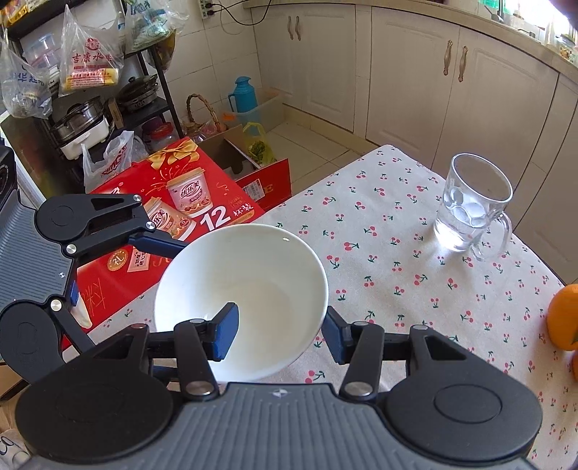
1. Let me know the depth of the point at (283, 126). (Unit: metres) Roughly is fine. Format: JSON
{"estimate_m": 1.55}
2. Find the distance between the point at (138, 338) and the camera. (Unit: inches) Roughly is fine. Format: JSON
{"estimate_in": 3}
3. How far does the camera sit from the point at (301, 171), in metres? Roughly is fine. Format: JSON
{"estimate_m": 1.28}
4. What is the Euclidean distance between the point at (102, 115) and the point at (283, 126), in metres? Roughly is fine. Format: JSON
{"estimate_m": 1.06}
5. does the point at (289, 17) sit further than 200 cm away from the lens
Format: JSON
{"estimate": false}
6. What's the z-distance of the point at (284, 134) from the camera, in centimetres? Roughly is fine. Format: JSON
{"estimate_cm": 149}
